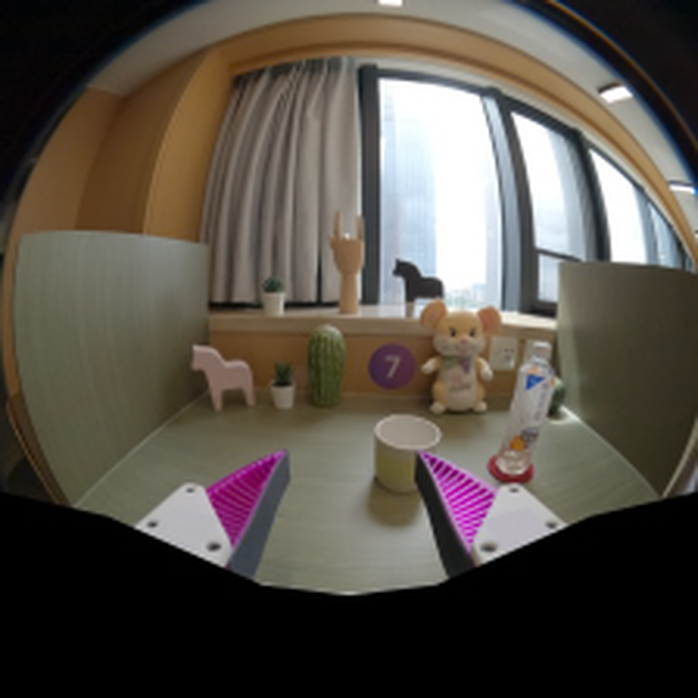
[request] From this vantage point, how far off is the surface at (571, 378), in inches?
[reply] 21.2
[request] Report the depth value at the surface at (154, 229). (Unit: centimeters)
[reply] 67.5
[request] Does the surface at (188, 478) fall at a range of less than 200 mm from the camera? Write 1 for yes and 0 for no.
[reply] 0
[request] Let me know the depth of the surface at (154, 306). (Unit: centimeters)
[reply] 45.2
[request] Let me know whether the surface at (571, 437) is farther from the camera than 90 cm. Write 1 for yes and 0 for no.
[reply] 0
